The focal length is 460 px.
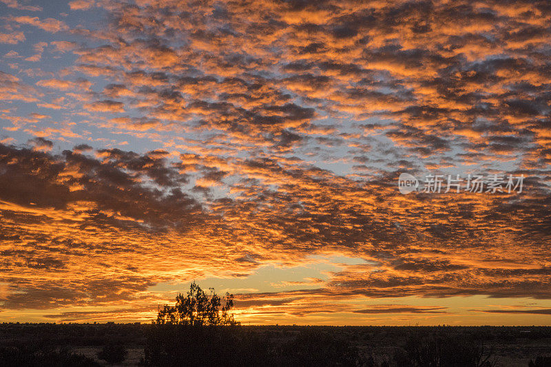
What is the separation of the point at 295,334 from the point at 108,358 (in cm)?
4676

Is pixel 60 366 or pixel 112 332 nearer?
pixel 60 366

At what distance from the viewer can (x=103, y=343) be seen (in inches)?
2122

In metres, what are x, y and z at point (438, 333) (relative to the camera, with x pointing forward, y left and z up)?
(76.69, -27.04, -24.92)

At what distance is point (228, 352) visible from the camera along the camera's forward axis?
930 inches

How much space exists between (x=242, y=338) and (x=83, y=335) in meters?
50.5

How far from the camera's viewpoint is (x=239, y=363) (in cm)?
2322

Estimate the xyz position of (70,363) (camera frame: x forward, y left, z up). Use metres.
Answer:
(28.38, 12.58, -11.04)

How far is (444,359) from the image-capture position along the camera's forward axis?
23281 millimetres

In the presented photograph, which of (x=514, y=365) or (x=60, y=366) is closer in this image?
(x=60, y=366)

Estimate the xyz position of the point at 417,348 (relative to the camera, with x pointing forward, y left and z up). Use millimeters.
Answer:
(25500, -7811, -9085)

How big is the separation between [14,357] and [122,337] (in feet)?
129

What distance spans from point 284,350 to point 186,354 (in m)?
5.75

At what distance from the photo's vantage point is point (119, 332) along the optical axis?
79375 mm

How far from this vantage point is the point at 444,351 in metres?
23.6

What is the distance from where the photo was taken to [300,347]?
1015 inches

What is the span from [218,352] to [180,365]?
2010 millimetres

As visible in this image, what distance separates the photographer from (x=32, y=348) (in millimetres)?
37812

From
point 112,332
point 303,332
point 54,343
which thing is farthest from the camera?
point 112,332

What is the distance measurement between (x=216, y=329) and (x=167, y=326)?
261cm

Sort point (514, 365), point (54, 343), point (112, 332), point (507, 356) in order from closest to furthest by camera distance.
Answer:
point (514, 365)
point (507, 356)
point (54, 343)
point (112, 332)

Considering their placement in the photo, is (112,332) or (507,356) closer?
(507,356)

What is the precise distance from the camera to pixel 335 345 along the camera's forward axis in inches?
1073
